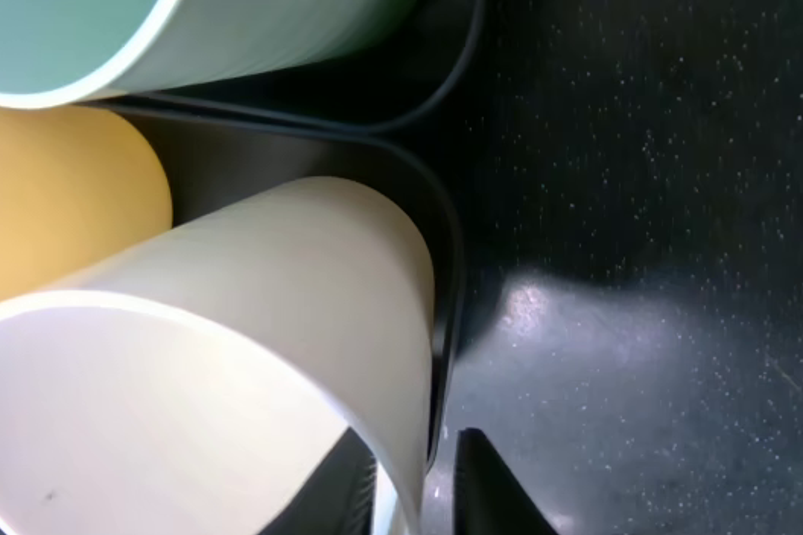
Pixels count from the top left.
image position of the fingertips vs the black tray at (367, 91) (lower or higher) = lower
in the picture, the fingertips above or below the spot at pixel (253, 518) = above
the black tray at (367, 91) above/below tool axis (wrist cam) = up: 5.7 centimetres
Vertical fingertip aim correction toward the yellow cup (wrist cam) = up
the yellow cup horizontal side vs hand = left
